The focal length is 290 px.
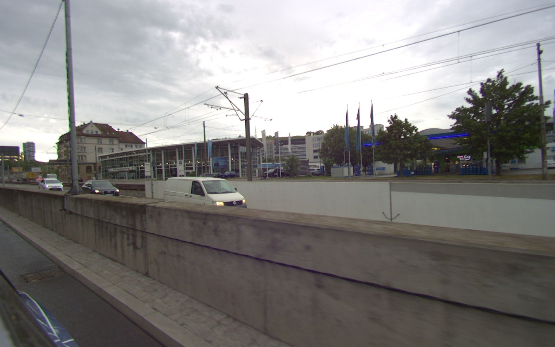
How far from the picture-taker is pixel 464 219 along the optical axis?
9.38m

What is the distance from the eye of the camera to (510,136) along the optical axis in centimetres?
2653

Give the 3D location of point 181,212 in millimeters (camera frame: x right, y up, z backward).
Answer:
(-4288, -1841, -13503)

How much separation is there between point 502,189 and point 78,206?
1116cm

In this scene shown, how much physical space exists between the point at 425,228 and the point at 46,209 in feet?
38.1

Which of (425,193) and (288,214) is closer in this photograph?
(425,193)

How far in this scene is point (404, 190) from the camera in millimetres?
10604

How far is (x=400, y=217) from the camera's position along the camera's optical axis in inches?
421

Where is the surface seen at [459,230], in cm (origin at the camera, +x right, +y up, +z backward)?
(611, -184, -948)

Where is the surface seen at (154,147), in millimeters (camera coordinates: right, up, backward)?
(-31670, 6333, -76710)

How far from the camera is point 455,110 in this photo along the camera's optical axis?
32562 mm

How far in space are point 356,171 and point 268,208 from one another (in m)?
49.0

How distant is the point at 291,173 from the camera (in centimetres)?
5097

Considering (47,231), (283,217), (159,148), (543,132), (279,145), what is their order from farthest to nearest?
(159,148) → (279,145) → (543,132) → (283,217) → (47,231)

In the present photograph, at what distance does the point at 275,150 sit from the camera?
51.7m

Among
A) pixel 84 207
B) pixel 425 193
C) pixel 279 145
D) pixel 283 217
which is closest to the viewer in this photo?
pixel 84 207

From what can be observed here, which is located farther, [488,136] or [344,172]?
[344,172]

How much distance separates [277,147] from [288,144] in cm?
327

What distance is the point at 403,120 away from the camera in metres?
37.2

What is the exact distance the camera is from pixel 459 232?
9.47m

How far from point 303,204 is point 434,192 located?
560 cm

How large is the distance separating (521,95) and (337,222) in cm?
2810

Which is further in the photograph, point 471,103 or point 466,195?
point 471,103
